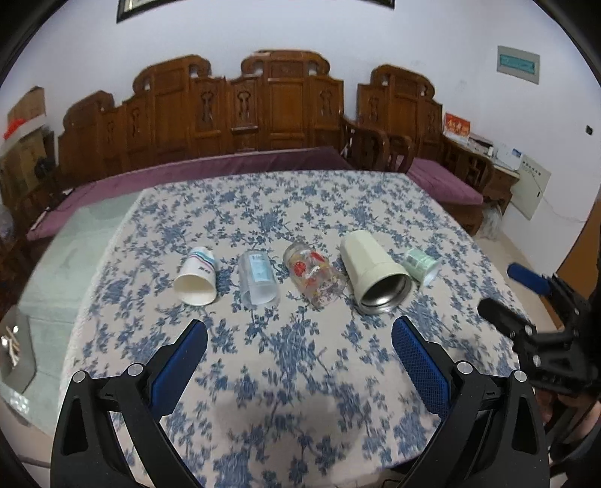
**If the arm slides the white paper cup at (197, 276) to the right in the image, does that move it away from or toward the small green cup at (423, 264)?**
toward

**A tray lid slides in from the camera's right side. Which is hidden first: the cream steel-lined tumbler at (374, 270) or the frosted plastic cup at (258, 278)?**
the cream steel-lined tumbler

**If the cream steel-lined tumbler at (374, 270) and the white paper cup at (197, 276) swapped places, would the cream steel-lined tumbler at (374, 270) end up farther right in the picture?**
no

